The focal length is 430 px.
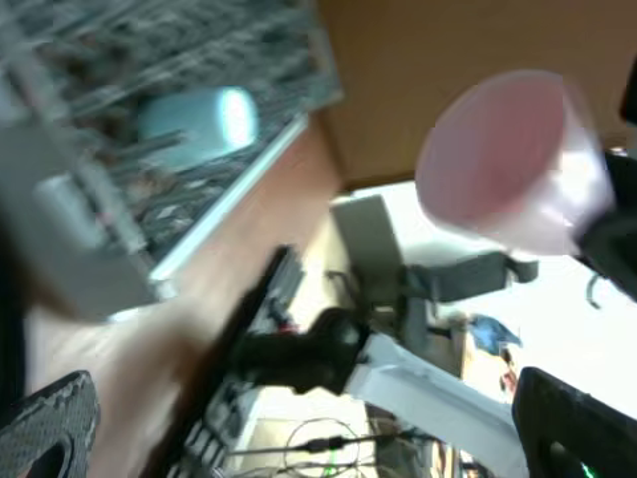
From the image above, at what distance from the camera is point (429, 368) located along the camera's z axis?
18.29 inches

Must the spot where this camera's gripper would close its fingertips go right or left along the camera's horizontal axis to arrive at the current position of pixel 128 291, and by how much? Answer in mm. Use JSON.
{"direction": "left", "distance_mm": 138}

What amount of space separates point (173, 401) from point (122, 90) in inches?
12.36

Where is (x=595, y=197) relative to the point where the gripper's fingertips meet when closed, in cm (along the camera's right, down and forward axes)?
(13.5, -5.4, 11.1)

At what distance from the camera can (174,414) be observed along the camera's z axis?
17.25 inches

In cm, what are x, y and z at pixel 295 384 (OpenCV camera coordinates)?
(-2.6, 16.2, 48.0)

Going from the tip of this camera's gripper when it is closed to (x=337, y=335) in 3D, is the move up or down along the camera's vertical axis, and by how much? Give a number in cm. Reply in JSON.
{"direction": "down", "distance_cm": 6.9}

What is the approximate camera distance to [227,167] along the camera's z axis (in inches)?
21.03

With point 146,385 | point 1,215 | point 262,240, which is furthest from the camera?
point 262,240

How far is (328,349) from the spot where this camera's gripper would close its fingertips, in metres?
0.372

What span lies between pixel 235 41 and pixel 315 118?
0.297m

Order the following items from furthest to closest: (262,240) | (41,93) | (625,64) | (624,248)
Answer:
(625,64)
(262,240)
(41,93)
(624,248)

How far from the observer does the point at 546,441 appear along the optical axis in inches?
3.33

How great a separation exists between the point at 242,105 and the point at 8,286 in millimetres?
247

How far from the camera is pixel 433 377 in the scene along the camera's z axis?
0.454 metres

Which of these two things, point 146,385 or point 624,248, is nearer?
point 624,248

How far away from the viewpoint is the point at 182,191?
0.460 metres

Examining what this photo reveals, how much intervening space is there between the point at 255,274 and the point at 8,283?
1.090 feet

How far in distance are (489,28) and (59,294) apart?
0.737 m

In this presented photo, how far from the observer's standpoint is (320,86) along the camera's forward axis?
67.8cm

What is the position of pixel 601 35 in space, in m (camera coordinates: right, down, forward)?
(0.445, -0.320, 0.680)

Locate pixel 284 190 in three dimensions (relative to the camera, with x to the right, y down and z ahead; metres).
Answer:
(-0.056, -0.079, 0.709)

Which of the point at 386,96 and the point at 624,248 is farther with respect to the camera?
the point at 386,96

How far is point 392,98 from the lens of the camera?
830mm

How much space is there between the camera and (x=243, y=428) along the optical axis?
1.612ft

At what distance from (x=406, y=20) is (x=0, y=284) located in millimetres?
718

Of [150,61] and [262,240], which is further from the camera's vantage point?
[262,240]
